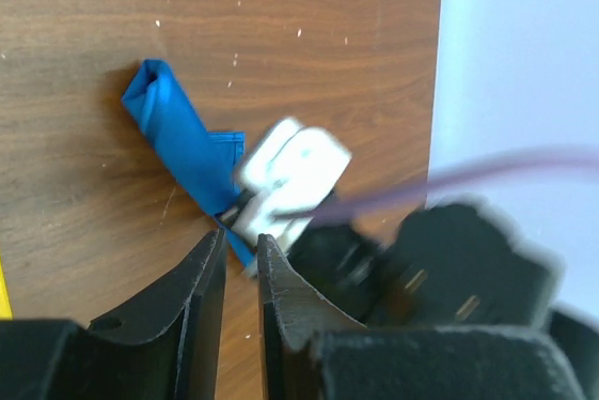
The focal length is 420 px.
sideways move to the blue cloth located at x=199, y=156 (centimeters; positive means right):
-4.0
forward gripper travel left to the blue cloth (centimeters):
13.6
